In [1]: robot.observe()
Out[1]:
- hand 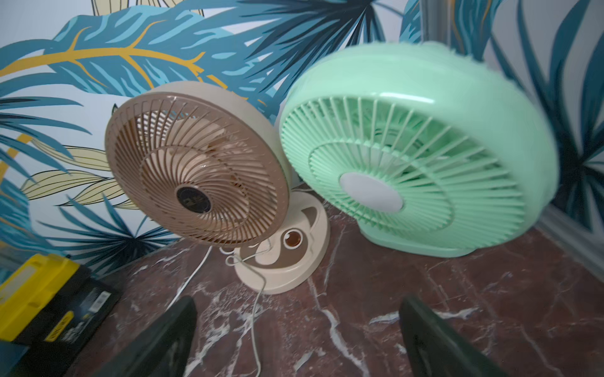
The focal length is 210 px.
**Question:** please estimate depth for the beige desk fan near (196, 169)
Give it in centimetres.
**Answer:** approx. 25.0cm

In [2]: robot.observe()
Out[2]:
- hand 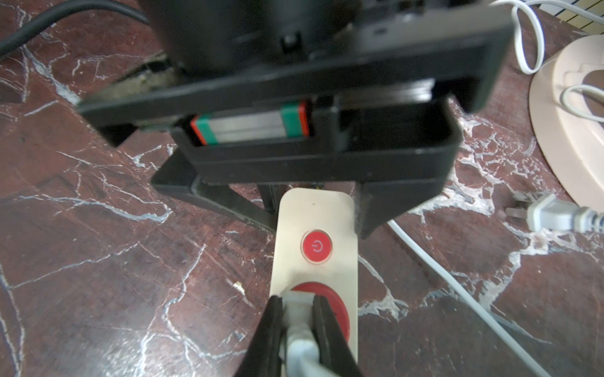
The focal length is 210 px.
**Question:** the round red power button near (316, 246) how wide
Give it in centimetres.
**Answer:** approx. 1.6cm

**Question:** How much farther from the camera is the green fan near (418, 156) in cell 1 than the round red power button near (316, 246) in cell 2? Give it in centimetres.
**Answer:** 2.1cm

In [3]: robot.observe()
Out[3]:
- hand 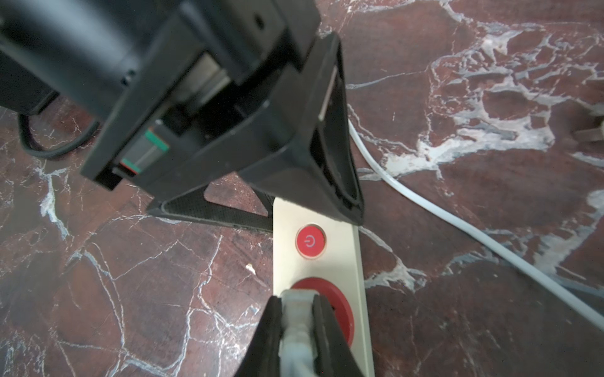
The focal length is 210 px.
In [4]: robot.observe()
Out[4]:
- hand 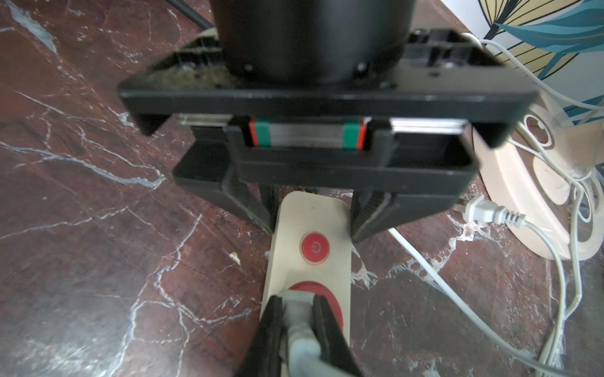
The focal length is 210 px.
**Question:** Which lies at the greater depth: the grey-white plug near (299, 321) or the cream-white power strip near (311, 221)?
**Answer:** the cream-white power strip

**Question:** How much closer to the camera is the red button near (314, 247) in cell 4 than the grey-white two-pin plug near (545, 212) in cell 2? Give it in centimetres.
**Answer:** 2.3cm

